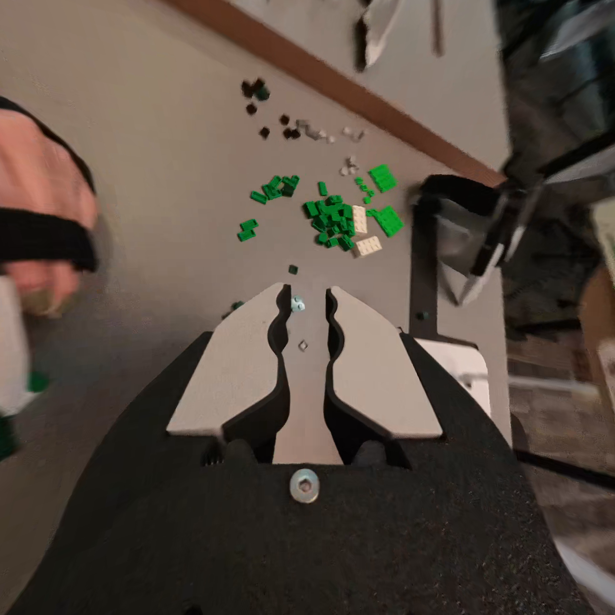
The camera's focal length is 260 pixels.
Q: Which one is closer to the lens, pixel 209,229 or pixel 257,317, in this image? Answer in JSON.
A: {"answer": "pixel 257,317"}
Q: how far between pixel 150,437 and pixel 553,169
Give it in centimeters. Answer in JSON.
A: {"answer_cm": 243.8}
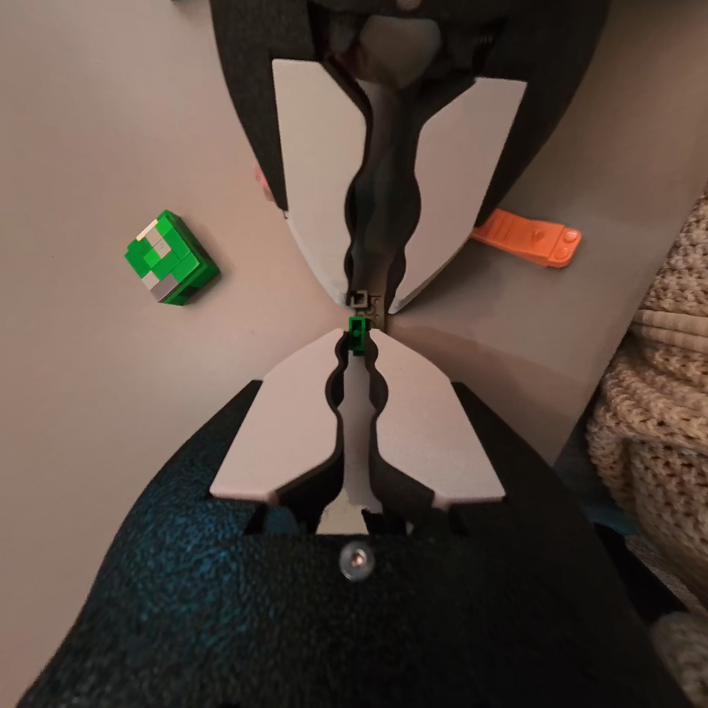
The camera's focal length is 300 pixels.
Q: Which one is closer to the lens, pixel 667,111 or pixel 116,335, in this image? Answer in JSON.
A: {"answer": "pixel 667,111"}
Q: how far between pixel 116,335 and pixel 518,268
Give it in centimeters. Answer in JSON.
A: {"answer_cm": 22.9}
